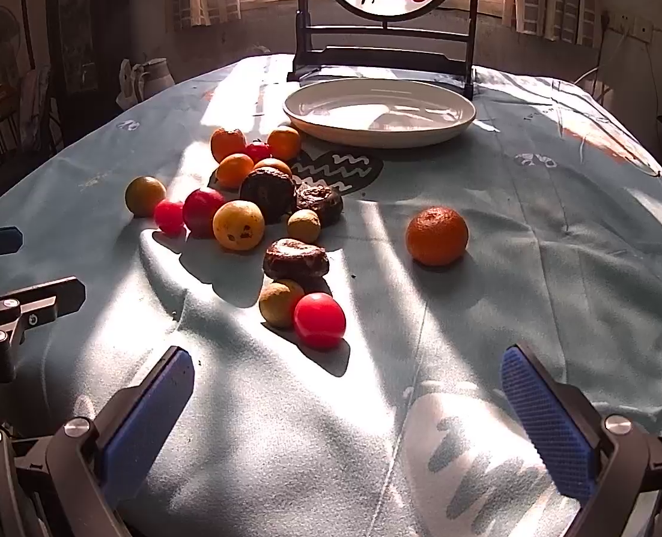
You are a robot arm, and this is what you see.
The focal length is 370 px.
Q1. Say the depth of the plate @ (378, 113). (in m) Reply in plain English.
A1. Roughly 0.49 meters.

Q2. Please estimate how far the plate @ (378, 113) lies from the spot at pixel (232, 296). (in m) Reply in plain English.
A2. Estimated: 0.37 meters.

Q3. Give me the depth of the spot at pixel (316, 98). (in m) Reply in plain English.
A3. The depth is 0.52 meters.

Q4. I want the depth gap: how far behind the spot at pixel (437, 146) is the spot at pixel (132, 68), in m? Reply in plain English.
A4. Looks like 0.70 meters.

